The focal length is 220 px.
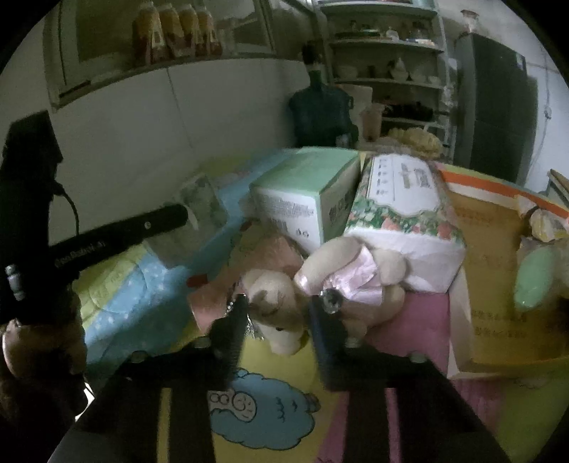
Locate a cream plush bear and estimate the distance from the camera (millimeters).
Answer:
(285, 302), 119 millimeters

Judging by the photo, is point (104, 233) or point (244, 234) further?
point (244, 234)

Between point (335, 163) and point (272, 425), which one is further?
point (335, 163)

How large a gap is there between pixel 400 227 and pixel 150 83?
480 millimetres

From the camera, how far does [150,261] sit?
0.777 feet

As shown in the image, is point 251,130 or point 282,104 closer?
point 251,130

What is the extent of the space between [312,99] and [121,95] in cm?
75.0

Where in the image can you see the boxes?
(309, 192)

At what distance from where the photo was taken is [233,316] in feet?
0.316

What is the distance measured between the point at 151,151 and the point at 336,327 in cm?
43.4

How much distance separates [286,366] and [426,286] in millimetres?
113

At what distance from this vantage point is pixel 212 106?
463 millimetres

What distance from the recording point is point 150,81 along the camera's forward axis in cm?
28.7

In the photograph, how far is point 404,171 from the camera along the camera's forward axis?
0.526 feet

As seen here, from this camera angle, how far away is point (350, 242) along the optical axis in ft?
0.404

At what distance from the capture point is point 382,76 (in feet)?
4.172

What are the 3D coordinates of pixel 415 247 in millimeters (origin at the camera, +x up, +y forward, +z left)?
(-2, 115, -82)

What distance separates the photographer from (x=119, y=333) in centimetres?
16.1

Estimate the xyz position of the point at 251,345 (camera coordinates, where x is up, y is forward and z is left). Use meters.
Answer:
(-0.072, 0.142, 0.020)
